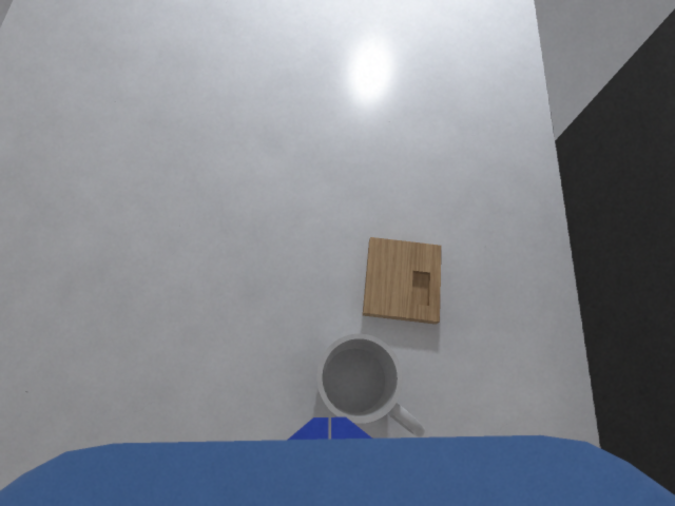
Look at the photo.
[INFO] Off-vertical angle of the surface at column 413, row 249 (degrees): 90
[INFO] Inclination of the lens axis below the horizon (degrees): 70
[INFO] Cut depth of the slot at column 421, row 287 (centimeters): 0.8
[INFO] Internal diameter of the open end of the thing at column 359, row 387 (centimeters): 6.4
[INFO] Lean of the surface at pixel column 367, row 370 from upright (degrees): 90
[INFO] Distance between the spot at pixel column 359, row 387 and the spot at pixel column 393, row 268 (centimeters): 12.7
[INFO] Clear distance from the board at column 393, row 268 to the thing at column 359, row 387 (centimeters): 3.1
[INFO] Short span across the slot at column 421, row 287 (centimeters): 1.8
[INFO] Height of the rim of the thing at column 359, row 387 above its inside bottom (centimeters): 5.8
